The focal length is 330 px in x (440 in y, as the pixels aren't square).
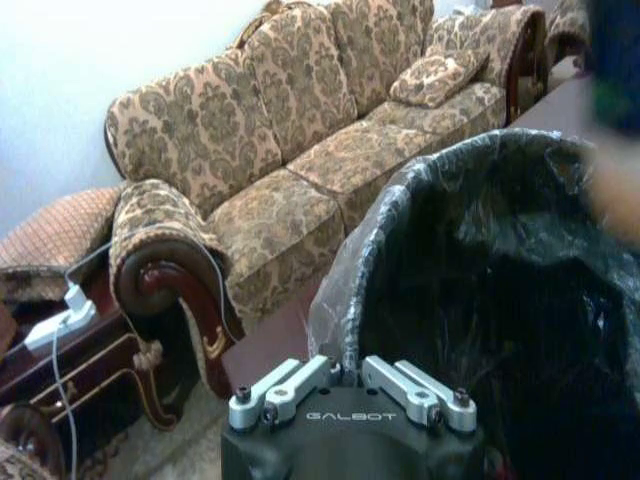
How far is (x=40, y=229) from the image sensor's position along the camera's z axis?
1357mm

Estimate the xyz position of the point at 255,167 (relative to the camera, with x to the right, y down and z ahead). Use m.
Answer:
(-0.368, -0.309, 1.754)

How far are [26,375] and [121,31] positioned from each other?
126.4 cm

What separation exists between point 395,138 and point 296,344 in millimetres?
1065

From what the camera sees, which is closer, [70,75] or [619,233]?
[619,233]

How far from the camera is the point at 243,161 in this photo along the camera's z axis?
1.727 meters

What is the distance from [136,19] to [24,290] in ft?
3.585

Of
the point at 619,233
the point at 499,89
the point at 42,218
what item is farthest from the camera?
the point at 499,89

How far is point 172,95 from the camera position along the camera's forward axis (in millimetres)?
1569

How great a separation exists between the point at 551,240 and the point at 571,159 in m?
0.051

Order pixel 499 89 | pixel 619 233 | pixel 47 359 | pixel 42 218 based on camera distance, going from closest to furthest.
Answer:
pixel 619 233 → pixel 47 359 → pixel 42 218 → pixel 499 89

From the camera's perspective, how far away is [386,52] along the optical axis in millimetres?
2007

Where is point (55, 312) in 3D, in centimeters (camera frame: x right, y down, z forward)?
(-103.9, 20.0, 124.8)

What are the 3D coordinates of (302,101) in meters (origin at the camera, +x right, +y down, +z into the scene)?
(-0.120, -0.605, 1.842)

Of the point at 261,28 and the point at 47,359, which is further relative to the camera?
the point at 261,28

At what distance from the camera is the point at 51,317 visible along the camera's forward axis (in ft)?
3.887

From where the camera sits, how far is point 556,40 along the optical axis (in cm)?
171.0

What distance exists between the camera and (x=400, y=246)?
25.3 centimetres

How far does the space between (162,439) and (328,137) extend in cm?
140.3

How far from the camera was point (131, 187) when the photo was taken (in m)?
1.522

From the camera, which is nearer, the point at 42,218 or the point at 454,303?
the point at 454,303

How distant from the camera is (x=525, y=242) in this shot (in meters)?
0.276

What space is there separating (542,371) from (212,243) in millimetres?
1223
